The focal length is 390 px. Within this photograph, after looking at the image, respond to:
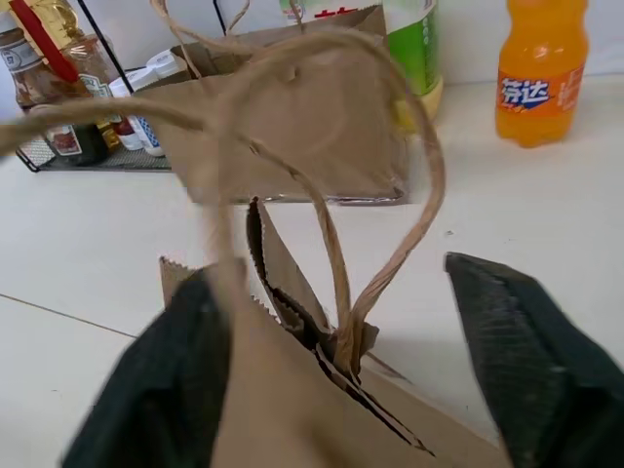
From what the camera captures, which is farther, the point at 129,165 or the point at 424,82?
the point at 129,165

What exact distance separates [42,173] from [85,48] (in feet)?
0.729

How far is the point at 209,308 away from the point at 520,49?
1.128ft

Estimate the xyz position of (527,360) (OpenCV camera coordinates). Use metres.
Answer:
(0.039, 0.022, 0.067)

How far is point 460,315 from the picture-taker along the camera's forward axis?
0.319ft

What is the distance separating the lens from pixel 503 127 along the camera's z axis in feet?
1.165

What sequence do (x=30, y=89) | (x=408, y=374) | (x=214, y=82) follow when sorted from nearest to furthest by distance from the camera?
(x=408, y=374), (x=214, y=82), (x=30, y=89)

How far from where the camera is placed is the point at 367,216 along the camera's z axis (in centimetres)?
33.3

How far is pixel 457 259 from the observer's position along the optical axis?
9.9cm

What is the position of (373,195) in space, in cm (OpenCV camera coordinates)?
(5.9, -3.4, 33.9)

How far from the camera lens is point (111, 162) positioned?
53.8cm

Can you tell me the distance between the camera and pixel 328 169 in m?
0.331

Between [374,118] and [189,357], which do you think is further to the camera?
[374,118]

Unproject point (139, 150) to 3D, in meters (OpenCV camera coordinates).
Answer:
(-0.239, -0.119, 0.546)

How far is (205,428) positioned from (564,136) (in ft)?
1.307

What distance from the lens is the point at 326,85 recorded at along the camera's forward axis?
11.13 inches

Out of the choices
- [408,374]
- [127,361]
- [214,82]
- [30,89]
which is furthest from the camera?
[30,89]

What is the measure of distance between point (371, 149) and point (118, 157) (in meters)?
0.402

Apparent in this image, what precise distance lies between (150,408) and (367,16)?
13.13 inches

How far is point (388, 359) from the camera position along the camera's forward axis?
22.7 centimetres

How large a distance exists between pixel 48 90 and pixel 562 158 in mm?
580

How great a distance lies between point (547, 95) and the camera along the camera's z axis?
0.318 metres
